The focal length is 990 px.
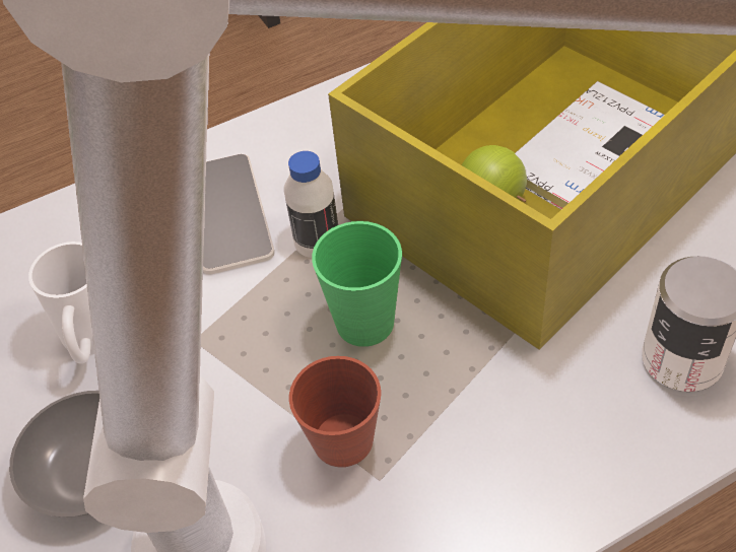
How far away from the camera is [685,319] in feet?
2.658

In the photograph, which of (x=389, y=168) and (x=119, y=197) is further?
(x=389, y=168)

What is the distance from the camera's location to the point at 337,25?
2795 mm

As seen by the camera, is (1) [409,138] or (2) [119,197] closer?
(2) [119,197]

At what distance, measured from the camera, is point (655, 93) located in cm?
113.3

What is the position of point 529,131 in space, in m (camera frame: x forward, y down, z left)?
(1.109, -0.163, -0.181)

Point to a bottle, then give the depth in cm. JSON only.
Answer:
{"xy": [309, 201], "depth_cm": 95.4}

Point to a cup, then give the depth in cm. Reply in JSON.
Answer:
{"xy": [337, 407], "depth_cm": 88.8}

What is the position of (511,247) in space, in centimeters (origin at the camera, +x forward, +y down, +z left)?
(85.4, -2.5, -12.4)

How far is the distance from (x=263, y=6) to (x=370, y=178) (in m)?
0.588

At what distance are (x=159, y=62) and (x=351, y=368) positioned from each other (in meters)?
0.507

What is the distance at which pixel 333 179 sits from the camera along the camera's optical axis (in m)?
1.088

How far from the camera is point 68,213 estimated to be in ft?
3.553

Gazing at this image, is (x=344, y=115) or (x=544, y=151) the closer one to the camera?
(x=344, y=115)

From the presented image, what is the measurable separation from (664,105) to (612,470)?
471 millimetres

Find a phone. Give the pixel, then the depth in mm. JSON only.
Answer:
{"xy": [233, 216], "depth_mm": 1052}

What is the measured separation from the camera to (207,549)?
2.492 ft

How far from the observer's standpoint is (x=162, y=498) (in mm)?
651

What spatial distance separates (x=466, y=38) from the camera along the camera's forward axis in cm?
102.7

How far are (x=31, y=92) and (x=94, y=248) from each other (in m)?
2.397
